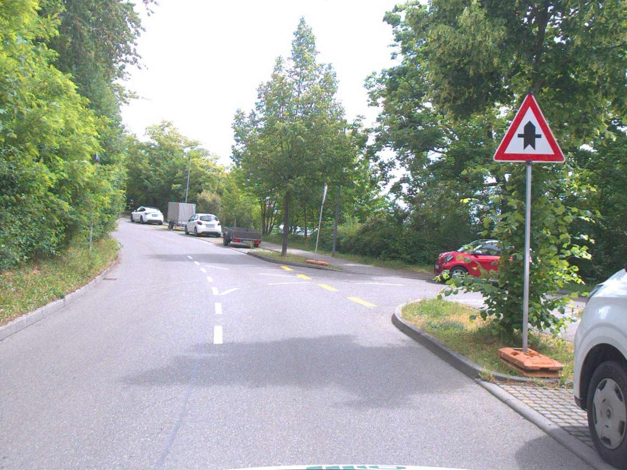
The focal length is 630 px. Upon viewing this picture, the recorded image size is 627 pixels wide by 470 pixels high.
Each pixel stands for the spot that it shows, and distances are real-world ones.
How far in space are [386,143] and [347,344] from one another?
66.1 ft

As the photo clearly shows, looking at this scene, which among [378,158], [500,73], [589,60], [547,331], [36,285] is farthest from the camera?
[378,158]

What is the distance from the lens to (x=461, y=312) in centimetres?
1142

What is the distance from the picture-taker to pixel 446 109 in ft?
27.9

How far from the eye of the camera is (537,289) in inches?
332

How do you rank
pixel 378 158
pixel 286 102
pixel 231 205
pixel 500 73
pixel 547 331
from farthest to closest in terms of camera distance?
pixel 231 205, pixel 378 158, pixel 286 102, pixel 547 331, pixel 500 73

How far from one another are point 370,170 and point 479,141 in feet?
35.5

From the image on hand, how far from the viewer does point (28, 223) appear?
995 centimetres

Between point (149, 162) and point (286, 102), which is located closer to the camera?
point (286, 102)

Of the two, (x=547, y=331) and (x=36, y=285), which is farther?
(x=36, y=285)

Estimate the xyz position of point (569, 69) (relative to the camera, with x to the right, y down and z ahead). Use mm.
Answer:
(3510, -2167, 8594)

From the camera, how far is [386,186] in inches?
1157

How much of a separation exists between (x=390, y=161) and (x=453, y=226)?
4.39 metres

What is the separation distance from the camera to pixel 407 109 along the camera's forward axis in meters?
28.0

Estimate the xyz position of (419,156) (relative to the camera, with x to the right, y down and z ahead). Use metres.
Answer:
(4.84, -3.42, 28.82)

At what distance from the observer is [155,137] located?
67463 millimetres

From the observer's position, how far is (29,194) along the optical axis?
33.8 feet

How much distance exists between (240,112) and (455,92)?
19698 millimetres

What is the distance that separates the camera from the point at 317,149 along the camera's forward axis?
26150mm

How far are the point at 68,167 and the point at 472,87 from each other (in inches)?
315

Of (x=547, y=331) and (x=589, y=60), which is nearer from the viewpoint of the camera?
(x=589, y=60)

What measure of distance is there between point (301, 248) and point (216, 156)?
2989 centimetres

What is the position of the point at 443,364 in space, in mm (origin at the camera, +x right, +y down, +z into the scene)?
(1521, 1444, 7388)
